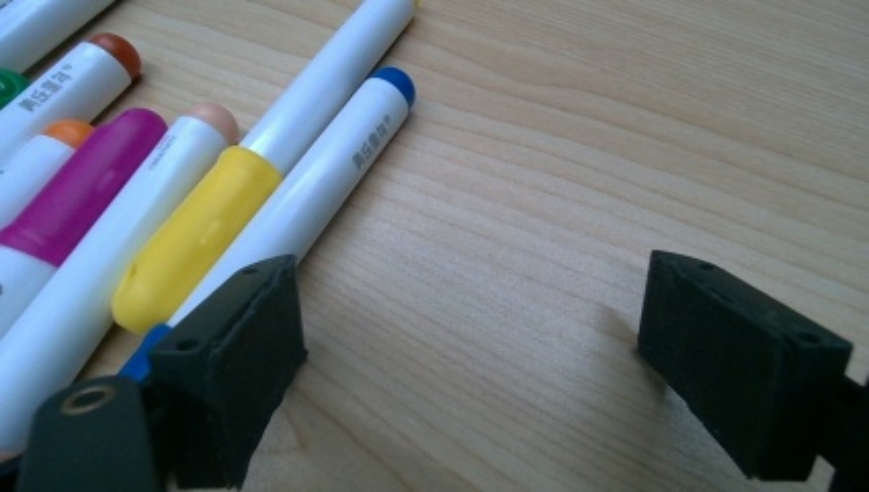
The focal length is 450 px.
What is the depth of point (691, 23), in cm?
15.9
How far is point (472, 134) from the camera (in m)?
0.133
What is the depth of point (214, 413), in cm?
6.0
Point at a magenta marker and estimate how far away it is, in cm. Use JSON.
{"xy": [39, 238], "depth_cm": 9.9}
